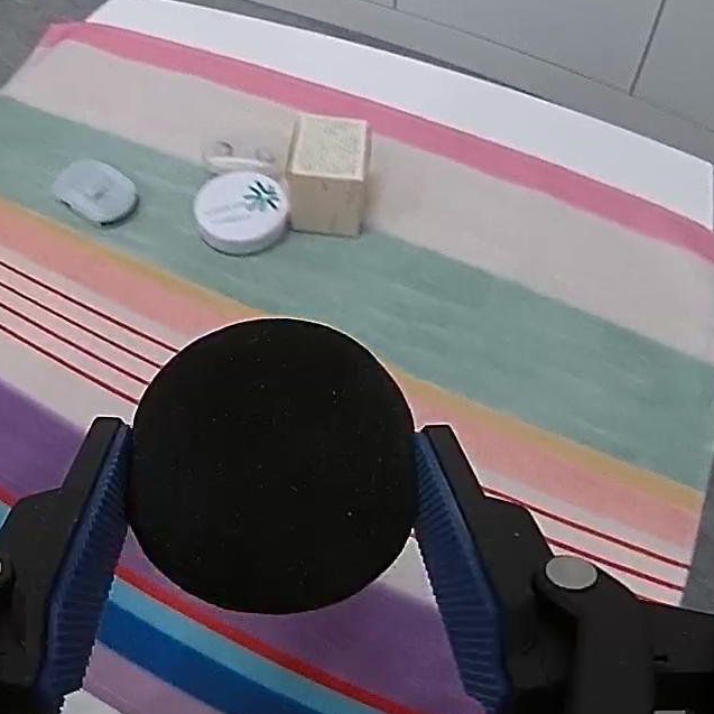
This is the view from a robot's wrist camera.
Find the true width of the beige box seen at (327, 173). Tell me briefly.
Something like 0.047 m.
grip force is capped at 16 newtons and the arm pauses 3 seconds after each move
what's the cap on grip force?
16 newtons
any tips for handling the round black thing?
squeeze it gently from both sides so it doesn't get squashed or slip out.
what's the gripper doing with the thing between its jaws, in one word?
holding
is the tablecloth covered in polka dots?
no, it has stripes
